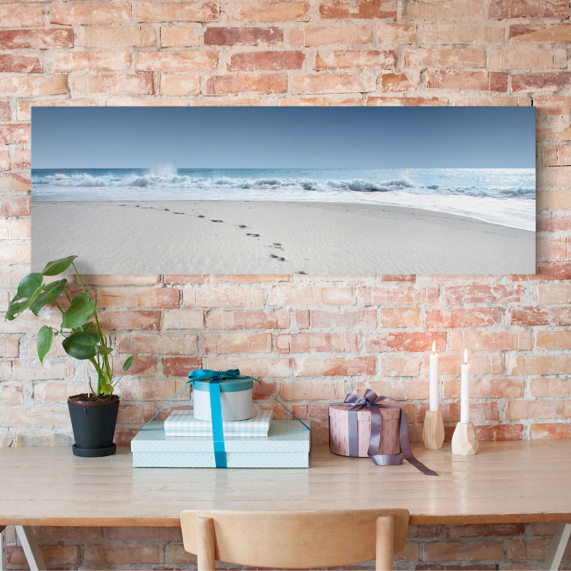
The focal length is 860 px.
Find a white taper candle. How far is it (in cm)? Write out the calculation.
Position in the image: (465, 391)
Endpoints: (465, 423), (466, 349)
Span in the image = √((466 − 465)² + (423 − 349)²) = 74 px
Actual span ≈ 18.7 cm
Depth = focal length × actual span ÷ span in the image = 860 × 18.7 ÷ 74 = 217.3 cm
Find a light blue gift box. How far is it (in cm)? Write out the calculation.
Position in the image: (237, 450)
Endpoints: (130, 448), (309, 447)
Span in the image = √((309 − 130)² + (448 − 447)²) = 179 px
Actual span ≈ 43.1 cm
Depth = focal length × actual span ÷ span in the image = 860 × 43.1 ÷ 179 = 207.1 cm
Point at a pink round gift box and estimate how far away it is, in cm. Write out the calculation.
Position in the image: (363, 430)
Endpoints: (329, 429), (398, 432)
Span in the image = √((398 − 329)² + (432 − 429)²) = 69 px
Actual span ≈ 17.3 cm
Depth = focal length × actual span ÷ span in the image = 860 × 17.3 ÷ 69 = 215.6 cm
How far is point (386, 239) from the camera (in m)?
2.293
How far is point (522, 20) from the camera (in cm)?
229.2
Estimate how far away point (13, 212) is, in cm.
229.6
